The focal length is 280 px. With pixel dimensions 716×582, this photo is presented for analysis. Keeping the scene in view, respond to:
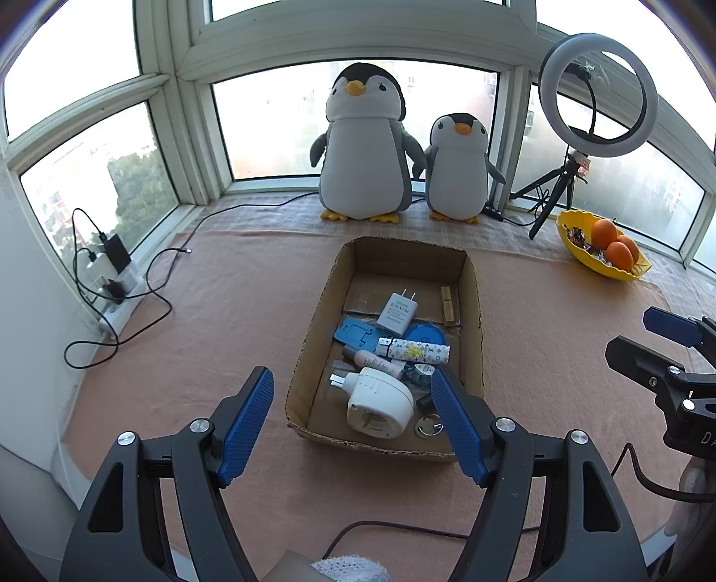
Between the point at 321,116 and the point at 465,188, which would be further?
the point at 321,116

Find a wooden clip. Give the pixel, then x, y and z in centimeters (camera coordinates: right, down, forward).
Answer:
(449, 305), at (12.3, 0.8, 34.1)

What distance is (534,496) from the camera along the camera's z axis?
0.616ft

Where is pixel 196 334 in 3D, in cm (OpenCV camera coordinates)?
(-22.6, 5.1, 35.0)

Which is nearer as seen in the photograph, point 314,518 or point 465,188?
point 314,518

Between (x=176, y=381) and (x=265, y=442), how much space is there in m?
0.153

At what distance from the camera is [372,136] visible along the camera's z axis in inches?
16.11

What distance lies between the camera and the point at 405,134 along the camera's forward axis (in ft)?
1.394

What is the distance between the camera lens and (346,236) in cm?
48.5

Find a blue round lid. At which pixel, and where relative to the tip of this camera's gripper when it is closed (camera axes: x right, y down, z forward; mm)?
[423, 336], offset (82, 9, 184)

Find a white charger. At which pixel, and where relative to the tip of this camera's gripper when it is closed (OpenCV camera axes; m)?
(398, 310), offset (0.053, -0.021, 0.195)

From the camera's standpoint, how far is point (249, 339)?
343 mm

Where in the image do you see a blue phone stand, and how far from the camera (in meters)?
[355, 334], 0.334 meters

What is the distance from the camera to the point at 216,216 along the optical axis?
575 millimetres

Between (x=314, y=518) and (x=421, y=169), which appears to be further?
(x=421, y=169)

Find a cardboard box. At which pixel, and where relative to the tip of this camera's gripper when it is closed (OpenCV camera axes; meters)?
(316, 324), offset (-0.038, -0.008, 0.157)

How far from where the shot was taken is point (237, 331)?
0.353 metres

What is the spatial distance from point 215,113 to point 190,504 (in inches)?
29.01

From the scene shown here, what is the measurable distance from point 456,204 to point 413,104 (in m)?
0.227

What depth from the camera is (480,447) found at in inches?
2.58

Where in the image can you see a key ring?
(429, 425)

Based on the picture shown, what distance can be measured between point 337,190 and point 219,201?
35.4 cm

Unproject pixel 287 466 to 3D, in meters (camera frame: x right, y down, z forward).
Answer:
(-0.066, 0.169, 0.236)
